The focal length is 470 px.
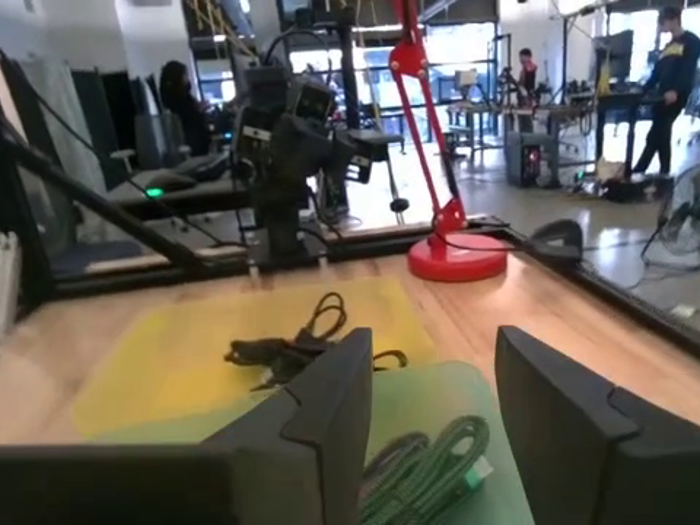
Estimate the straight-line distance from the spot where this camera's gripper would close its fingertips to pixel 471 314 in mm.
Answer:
453

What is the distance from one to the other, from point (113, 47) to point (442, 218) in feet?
15.460

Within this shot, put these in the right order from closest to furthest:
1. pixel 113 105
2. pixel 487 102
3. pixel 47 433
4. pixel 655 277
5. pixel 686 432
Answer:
pixel 686 432, pixel 47 433, pixel 655 277, pixel 113 105, pixel 487 102

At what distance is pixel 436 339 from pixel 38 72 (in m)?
4.372

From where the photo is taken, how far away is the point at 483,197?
15.853ft

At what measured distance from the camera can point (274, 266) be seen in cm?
74.9

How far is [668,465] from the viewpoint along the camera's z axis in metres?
0.048

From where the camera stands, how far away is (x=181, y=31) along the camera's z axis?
175.58 inches

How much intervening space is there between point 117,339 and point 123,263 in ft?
1.044

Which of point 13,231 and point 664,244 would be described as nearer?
point 13,231

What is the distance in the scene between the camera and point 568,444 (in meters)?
0.069

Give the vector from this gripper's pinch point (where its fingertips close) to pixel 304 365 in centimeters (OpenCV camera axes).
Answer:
(-6.2, 7.5, 33.3)

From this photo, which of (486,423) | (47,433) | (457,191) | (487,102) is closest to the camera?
(486,423)

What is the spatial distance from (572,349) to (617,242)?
10.459ft

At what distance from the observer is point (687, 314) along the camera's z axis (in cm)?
211.7

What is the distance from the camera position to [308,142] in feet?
1.808

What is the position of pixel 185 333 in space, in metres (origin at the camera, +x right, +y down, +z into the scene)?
(-0.162, 0.071, 0.488)

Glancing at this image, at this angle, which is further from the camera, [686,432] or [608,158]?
[608,158]

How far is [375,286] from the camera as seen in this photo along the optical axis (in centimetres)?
49.8

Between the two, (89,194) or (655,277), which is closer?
(89,194)

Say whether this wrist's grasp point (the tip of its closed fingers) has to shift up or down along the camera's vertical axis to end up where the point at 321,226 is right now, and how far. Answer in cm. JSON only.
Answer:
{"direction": "up", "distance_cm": 7.9}

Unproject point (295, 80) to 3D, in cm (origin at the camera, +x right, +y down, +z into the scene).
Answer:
(-6.7, -22.9, 60.6)

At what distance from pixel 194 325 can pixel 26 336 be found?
0.943 ft

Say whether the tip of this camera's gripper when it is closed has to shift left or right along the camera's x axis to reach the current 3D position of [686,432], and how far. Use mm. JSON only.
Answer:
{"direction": "right", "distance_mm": 23}

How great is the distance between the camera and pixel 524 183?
508.0 centimetres

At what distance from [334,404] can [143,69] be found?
5119mm

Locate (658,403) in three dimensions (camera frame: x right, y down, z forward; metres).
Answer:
(0.248, 0.113, 0.357)
